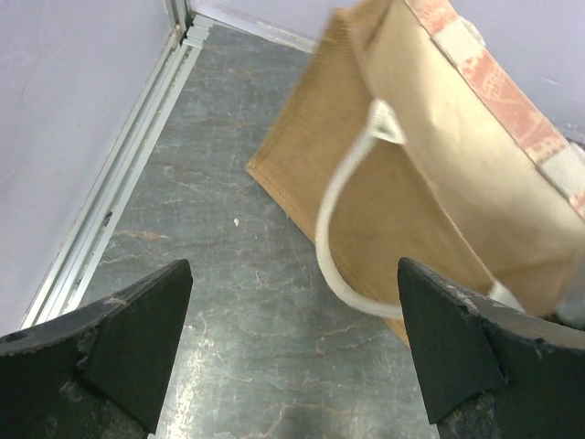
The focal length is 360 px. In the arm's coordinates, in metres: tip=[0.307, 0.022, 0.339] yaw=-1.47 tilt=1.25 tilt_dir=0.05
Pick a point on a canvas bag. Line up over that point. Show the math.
Canvas bag: at (480, 197)
Where the gripper would land: (261, 327)
Gap right in the picture ≈ 0.217 m
Gap up in the picture ≈ 0.116 m
Picture right, in the arm's axes = (cos(yaw), sin(yaw)) = (cos(-1.47), sin(-1.47)) = (0.101, -0.995)
Picture up, in the arm's axes = (-sin(yaw), cos(yaw)) = (0.995, 0.101)
Move = gap right × picture right + gap up × picture up = 0.217 × (0.101, -0.995) + 0.116 × (0.995, 0.101) = (0.137, -0.204) m
Target = tip + move = (0.307, 0.022) + (0.137, -0.204) = (0.444, -0.182) m
Length of the move = √(0.137² + (-0.204)²) = 0.246 m
Lined up already (within 0.02 m)? 0.246 ≥ 0.02, so no
